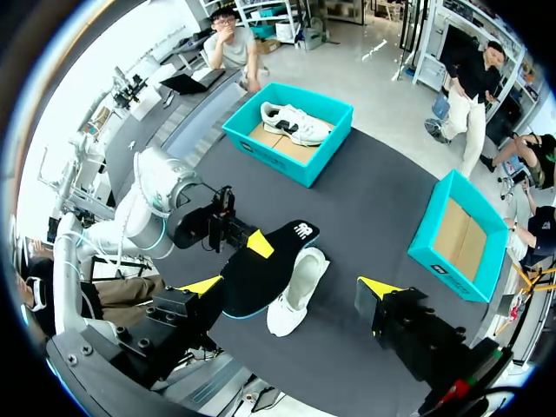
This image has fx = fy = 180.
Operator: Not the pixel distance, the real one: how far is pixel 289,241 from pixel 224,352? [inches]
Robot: 40.3 inches
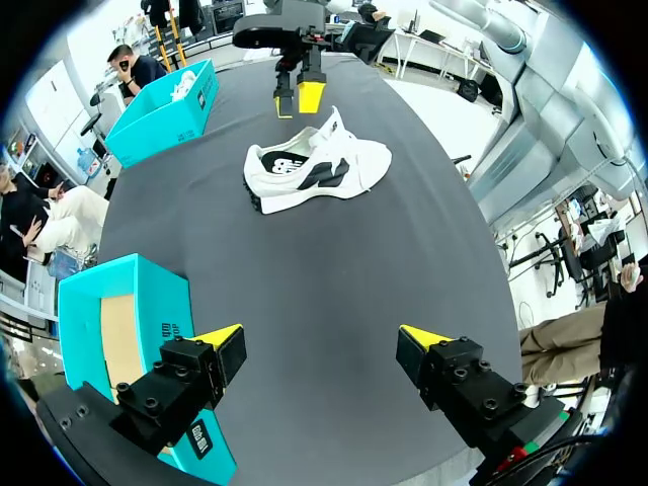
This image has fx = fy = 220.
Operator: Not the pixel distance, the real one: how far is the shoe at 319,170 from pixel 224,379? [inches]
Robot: 12.6 inches
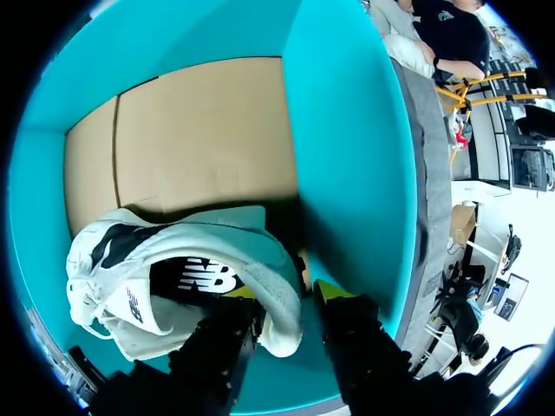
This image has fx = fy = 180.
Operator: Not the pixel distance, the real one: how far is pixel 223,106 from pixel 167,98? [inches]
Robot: 2.7 inches
